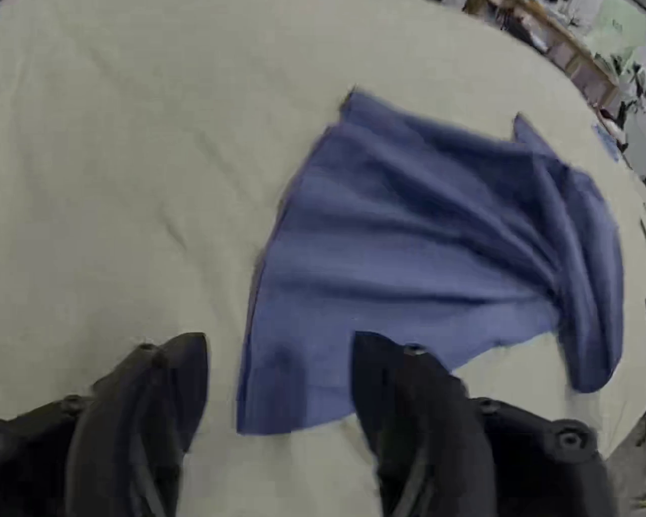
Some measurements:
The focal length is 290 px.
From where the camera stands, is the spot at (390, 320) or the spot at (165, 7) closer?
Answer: The spot at (390, 320)
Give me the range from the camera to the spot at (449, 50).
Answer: 42.2 cm
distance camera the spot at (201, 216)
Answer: 17.3 cm
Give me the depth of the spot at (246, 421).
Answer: 14.5 cm
